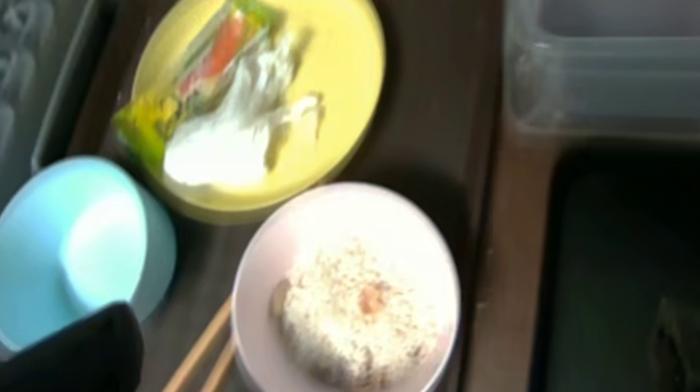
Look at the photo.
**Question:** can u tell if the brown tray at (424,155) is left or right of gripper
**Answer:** Right.

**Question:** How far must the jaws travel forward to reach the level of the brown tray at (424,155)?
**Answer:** 9 inches.

